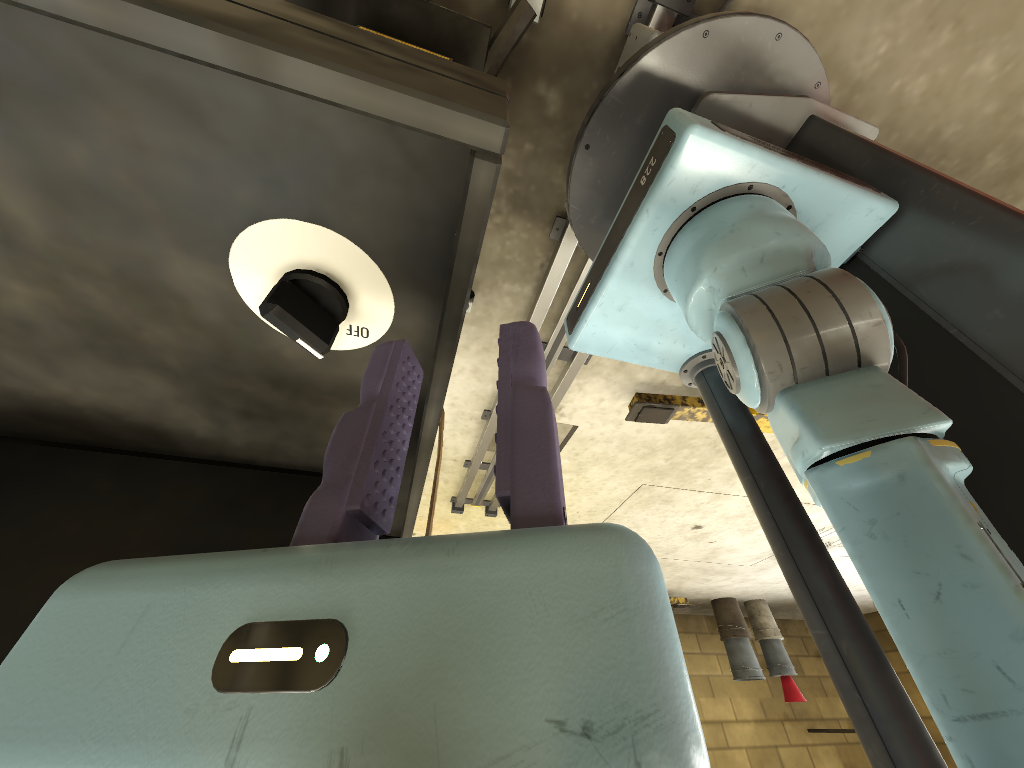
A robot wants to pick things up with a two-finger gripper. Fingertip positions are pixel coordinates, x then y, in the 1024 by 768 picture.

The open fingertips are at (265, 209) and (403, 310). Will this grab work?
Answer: No

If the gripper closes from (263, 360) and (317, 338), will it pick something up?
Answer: No

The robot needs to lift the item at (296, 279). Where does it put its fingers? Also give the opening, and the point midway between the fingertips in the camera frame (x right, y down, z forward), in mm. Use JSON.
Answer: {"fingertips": [[239, 253], [374, 337]], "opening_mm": 65, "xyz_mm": [-94, -40, 178]}

